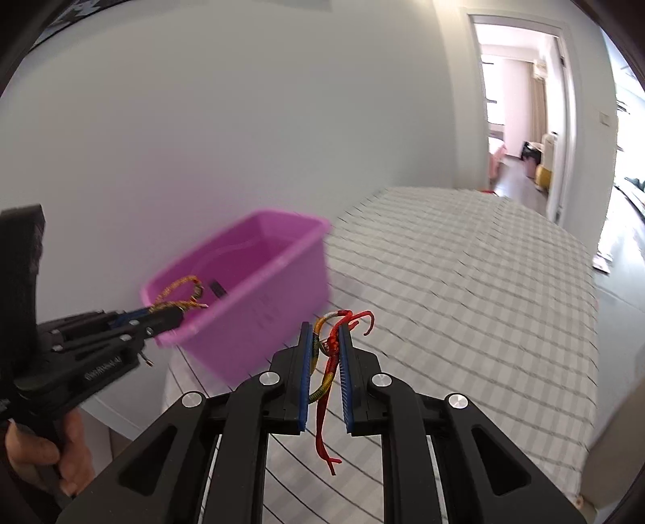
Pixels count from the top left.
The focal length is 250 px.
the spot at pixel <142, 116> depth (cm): 33
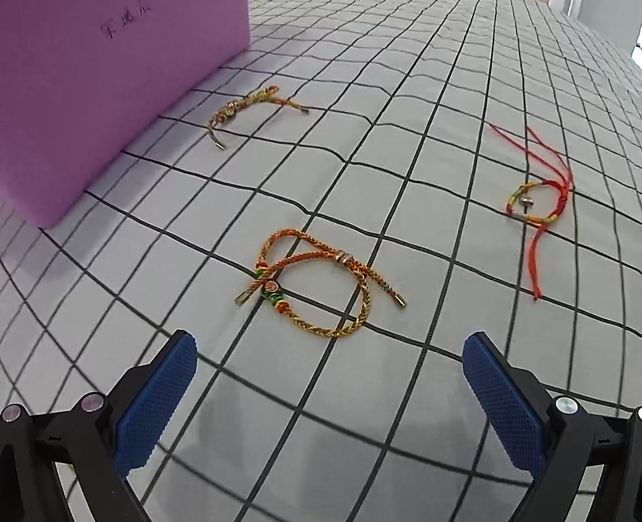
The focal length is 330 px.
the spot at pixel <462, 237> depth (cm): 17
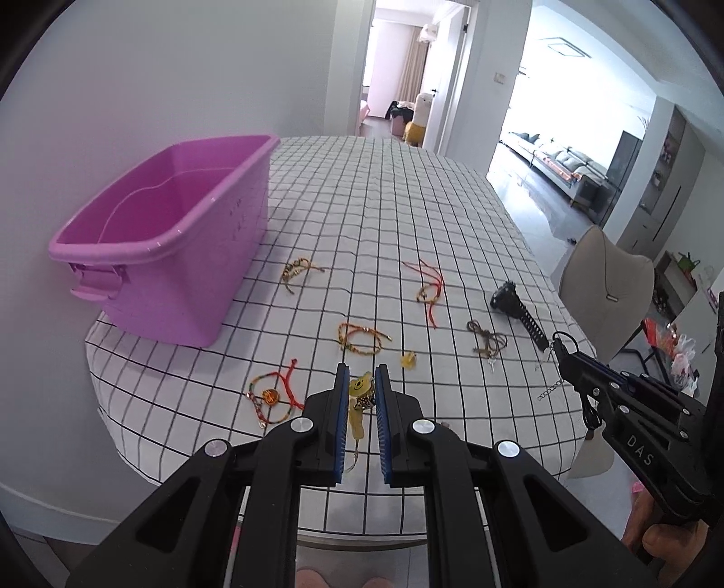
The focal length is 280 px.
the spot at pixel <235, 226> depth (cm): 32
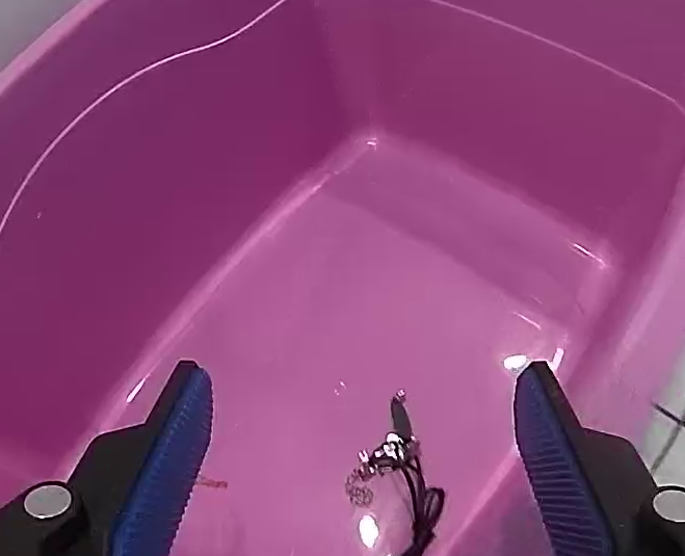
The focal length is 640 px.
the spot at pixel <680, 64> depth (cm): 21
